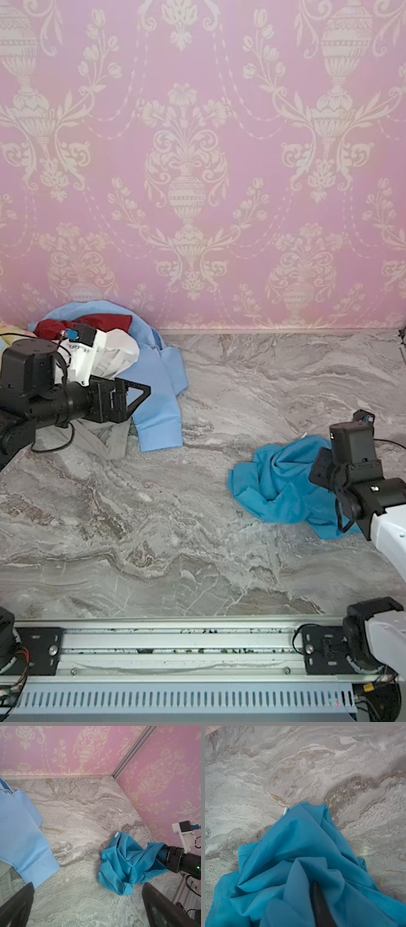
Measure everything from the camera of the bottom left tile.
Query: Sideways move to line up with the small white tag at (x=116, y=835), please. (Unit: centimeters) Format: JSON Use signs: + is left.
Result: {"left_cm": -12.8}
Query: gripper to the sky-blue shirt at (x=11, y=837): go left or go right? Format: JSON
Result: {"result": "left"}
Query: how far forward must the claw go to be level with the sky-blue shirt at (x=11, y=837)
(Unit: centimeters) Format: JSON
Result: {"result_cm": 15.8}
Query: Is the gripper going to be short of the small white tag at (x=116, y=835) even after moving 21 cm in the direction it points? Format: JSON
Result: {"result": true}
